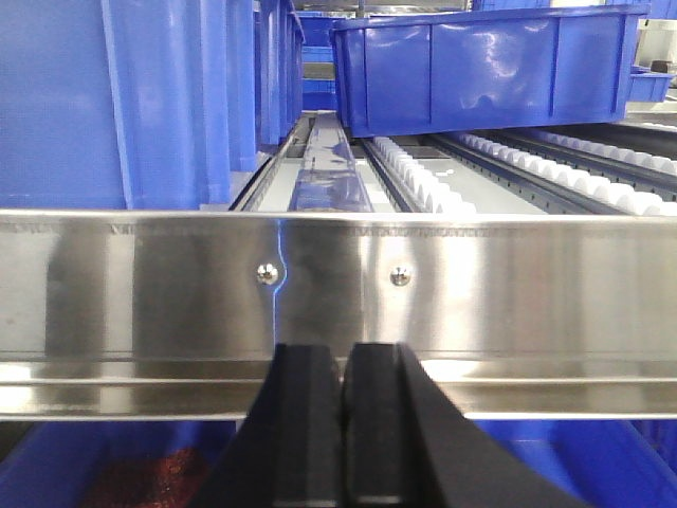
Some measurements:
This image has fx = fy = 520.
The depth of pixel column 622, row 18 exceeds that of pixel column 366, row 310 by 538mm.
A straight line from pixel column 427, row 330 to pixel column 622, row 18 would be 743mm long.
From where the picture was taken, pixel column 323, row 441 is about 77mm away.
